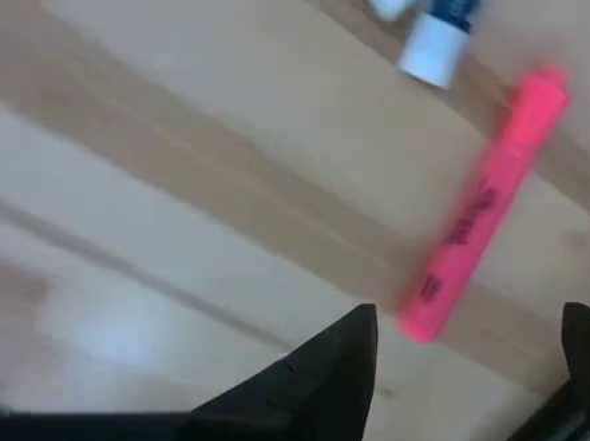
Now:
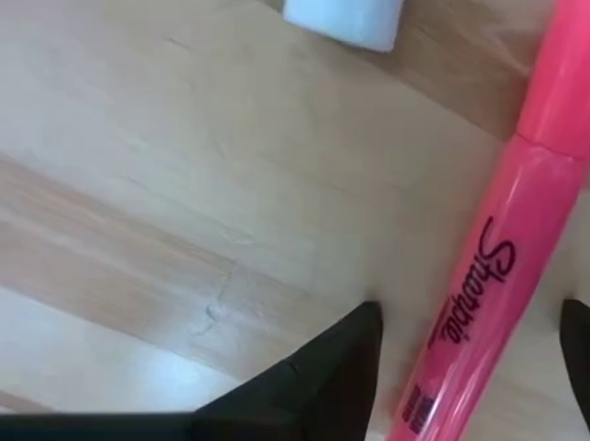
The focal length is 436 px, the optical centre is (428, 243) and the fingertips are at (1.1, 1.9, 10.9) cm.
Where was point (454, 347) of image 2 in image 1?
[456, 247]
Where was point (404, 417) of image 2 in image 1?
[421, 295]
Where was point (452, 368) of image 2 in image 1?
[454, 260]
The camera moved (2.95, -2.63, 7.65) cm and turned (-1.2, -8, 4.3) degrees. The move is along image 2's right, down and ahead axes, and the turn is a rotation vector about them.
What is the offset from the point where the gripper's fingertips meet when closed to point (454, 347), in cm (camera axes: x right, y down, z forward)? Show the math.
Match in image 1: (456, 247)
Lens distortion: small
Corrected for the turn = (456, 247) rotated by (1.2, 8, -4.3) degrees = (518, 233)
Parallax in y = 233 − 347 = -114 px
Pixels from centre = 233 − 243 = -10 px
Depth = (focal length × move down − pixels from centre × move ahead) / parallax = (436 × (-2.63) − (-10) × 7.65) / (-114) = (-1146.68 − (-76.5)) / (-114) = -1070.18 / (-114) = 9.4 cm
Right of the camera = (x − centre x) × depth / focal length = (454 − 428) × 9.4 / 436 = 0.6 cm
Down from the camera = (y − centre y) × depth / focal length = (347 − 243) × 9.4 / 436 = 2.2 cm
Offset = (right, down, depth) − fingertips = (0.6, 2.2, 9.4) − (1.1, 1.9, 10.9) = (-0.5, 0.3, -1.5) cm
Is that point where the fingertips would close? yes
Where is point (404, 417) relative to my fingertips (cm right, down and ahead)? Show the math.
Match in image 1: (421, 295)
Lens distortion: small
Corrected for the turn = (421, 295) rotated by (1.2, 8, -4.3) degrees = (486, 284)
Parallax in y = 284 − 417 = -133 px
Pixels from centre = 284 − 243 = 41 px
Depth = (focal length × move down − pixels from centre × move ahead) / parallax = (436 × (-2.63) − 41 × 7.65) / (-133) = (-1146.68 − 313.65) / (-133) = -1460.33 / (-133) = 11.0 cm
Right of the camera = (x − centre x) × depth / focal length = (404 − 428) × 11.0 / 436 = -0.6 cm
Down from the camera = (y − centre y) × depth / focal length = (417 − 243) × 11.0 / 436 = 4.4 cm
Offset = (right, down, depth) − fingertips = (-0.6, 4.4, 11.0) − (1.1, 1.9, 10.9) = (-1.7, 2.5, 0.1) cm
Is that point where the fingertips would close? no
